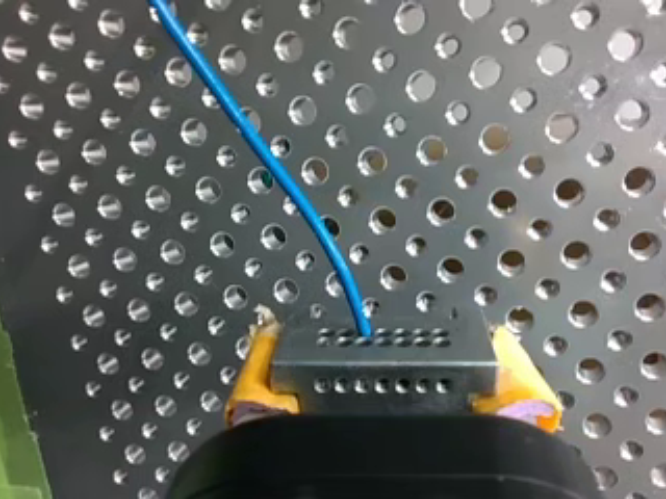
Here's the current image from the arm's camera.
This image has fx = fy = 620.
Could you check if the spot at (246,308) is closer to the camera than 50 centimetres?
Yes.

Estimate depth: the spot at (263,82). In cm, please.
About 21.2 centimetres.

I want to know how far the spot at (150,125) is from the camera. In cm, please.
About 22.5 centimetres.

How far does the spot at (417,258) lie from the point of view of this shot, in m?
About 0.210 metres.

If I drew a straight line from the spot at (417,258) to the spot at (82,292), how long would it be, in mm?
About 132 millimetres.

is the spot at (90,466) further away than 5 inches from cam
Yes.

